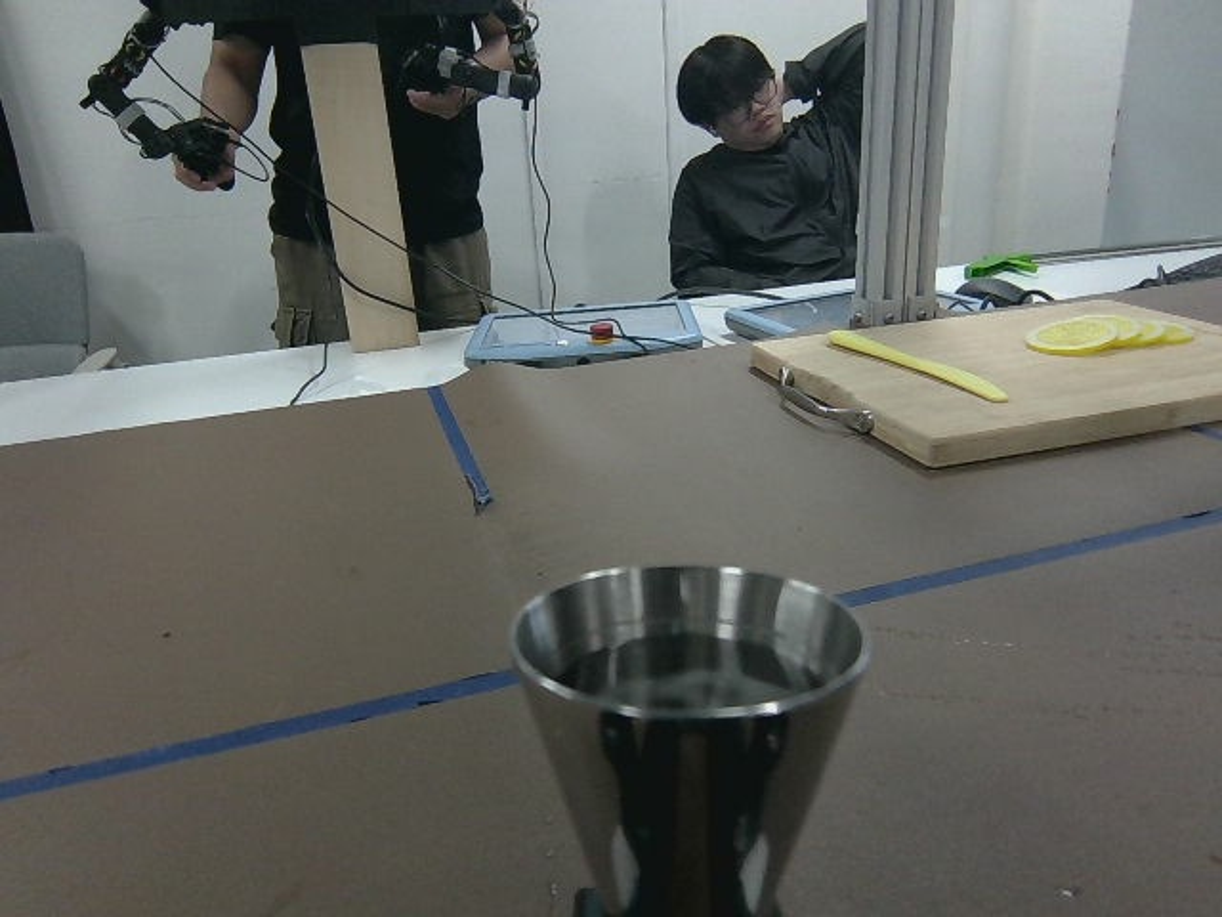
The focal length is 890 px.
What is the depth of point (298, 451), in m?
0.565
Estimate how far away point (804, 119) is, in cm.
205.7
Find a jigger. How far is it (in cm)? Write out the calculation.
Position in the image: (659, 734)
Edges: (543, 742), (833, 742)
Span in pixels = 833 - 543 = 290 px
Real span ≈ 5.6 cm
Depth = focal length × real span / span in pixels = 890 × 5.6 / 290 = 17.2 cm
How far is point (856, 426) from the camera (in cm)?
52.9
